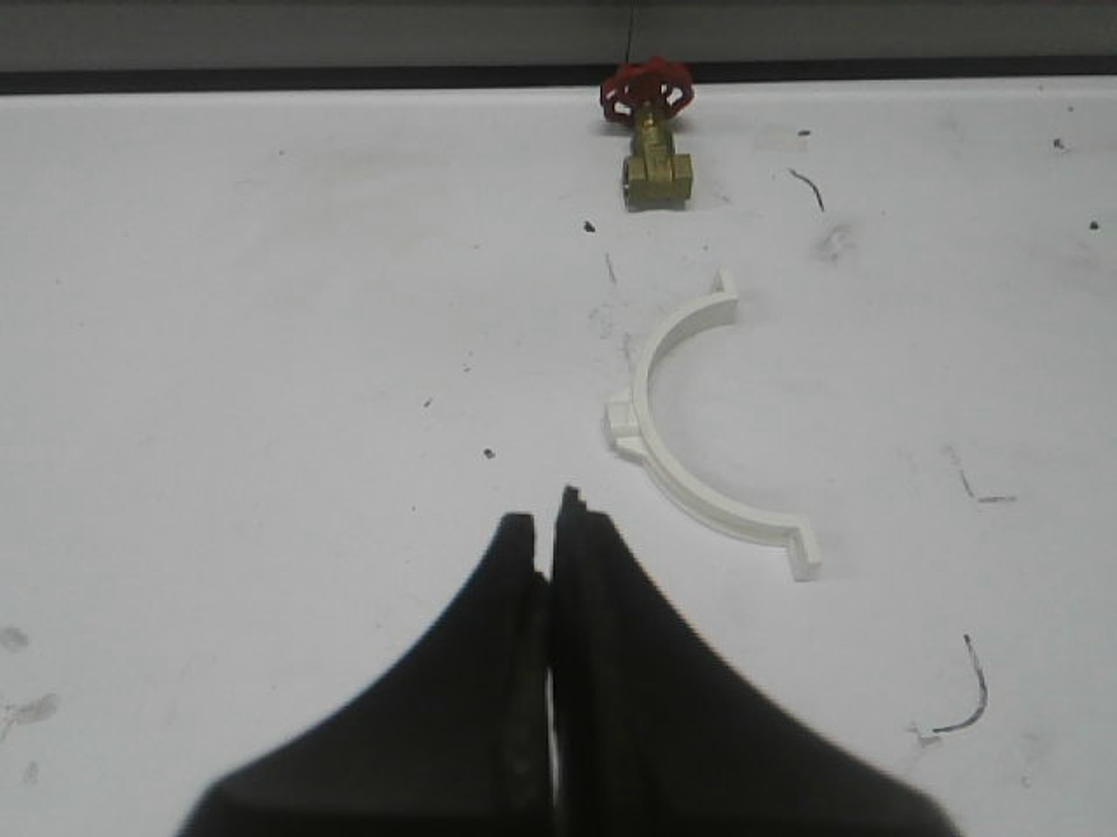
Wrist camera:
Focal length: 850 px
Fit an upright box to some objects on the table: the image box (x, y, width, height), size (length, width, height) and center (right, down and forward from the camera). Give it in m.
white curved plastic part: [606, 270, 214, 311]; [0.140, 0.071, 0.018]; [0.059, 0.005, 0.374] m

